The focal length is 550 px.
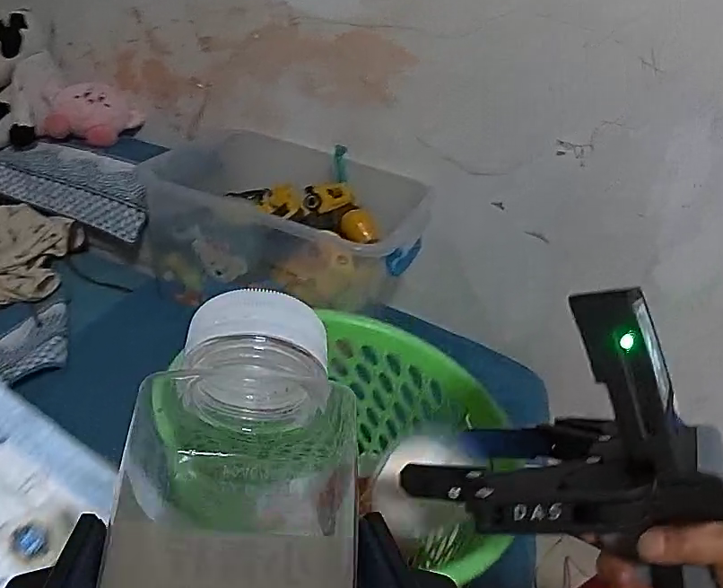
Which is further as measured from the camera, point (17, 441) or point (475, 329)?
point (475, 329)

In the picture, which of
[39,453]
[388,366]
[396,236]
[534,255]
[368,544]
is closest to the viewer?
[368,544]

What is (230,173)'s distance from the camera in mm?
1094

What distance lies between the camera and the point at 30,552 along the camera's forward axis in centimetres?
20.2

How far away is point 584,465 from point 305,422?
0.161 metres

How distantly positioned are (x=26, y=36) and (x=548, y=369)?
130.5 cm

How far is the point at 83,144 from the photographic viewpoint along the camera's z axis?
3.478 feet

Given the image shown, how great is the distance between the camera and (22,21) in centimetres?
96.7

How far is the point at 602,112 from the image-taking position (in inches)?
32.46

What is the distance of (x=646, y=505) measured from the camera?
0.206m

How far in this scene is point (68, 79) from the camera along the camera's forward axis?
1136 mm

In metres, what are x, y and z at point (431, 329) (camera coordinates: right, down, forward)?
(0.138, 0.065, 1.076)

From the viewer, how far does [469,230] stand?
0.997m

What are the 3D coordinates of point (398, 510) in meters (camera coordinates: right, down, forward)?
(0.025, 0.120, 0.296)

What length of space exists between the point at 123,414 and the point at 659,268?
0.918 m

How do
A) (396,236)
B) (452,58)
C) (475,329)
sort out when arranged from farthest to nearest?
(475,329) → (452,58) → (396,236)

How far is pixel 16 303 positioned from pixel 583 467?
3.122 ft

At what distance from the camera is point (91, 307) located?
0.897 meters

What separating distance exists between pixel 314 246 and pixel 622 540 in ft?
2.046

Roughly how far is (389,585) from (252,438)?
0.046m

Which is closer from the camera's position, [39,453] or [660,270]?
[39,453]

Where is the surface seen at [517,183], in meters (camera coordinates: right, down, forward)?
(0.276, -0.195, 0.930)

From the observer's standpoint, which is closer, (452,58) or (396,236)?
(396,236)
